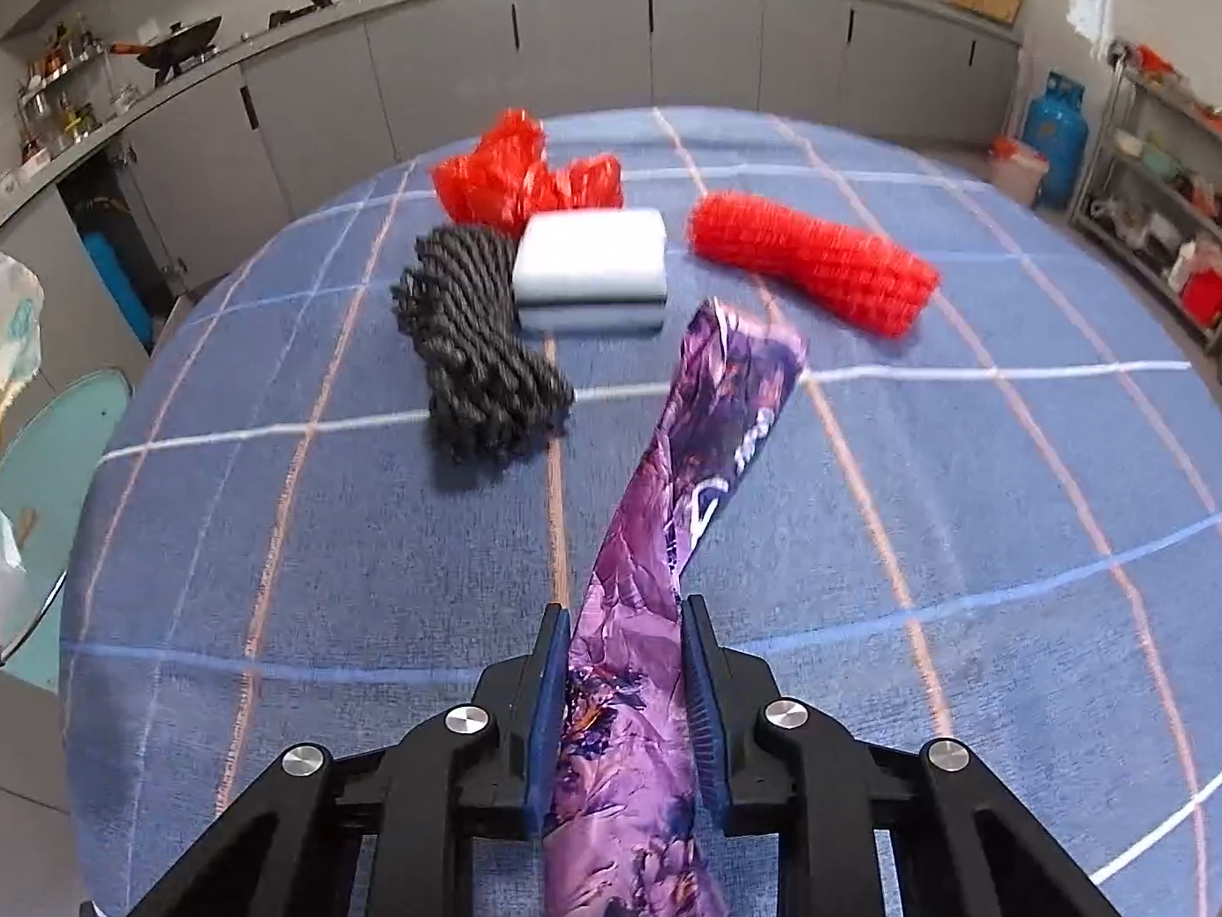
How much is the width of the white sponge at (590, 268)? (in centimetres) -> A gripper closing on the white sponge at (590, 268) needs an opening of about 5.5cm.
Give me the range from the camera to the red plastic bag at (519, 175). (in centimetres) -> The depth of the red plastic bag at (519, 175) is 21.6cm.
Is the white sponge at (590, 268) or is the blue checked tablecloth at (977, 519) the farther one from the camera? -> Of the two, the white sponge at (590, 268) and the blue checked tablecloth at (977, 519), the farther is the white sponge.
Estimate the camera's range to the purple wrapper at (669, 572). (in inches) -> The camera is separated from the purple wrapper at (669, 572) by 4.9in.
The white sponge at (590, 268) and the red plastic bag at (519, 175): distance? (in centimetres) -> The distance of the white sponge at (590, 268) from the red plastic bag at (519, 175) is about 7.7cm.
